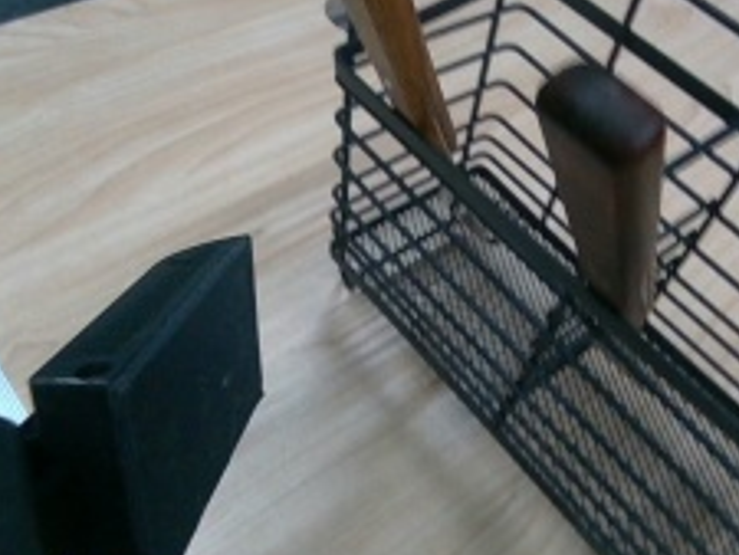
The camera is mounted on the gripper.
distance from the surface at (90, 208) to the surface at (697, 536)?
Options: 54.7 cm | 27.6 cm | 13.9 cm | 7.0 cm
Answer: 27.6 cm
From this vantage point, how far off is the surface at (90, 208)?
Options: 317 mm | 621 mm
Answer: 317 mm
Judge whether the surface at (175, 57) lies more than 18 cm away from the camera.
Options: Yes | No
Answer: Yes
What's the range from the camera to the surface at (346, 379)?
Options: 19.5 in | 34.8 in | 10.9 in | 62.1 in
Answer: 10.9 in
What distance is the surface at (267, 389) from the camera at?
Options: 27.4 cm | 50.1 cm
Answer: 27.4 cm
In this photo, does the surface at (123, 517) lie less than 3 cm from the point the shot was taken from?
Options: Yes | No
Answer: No
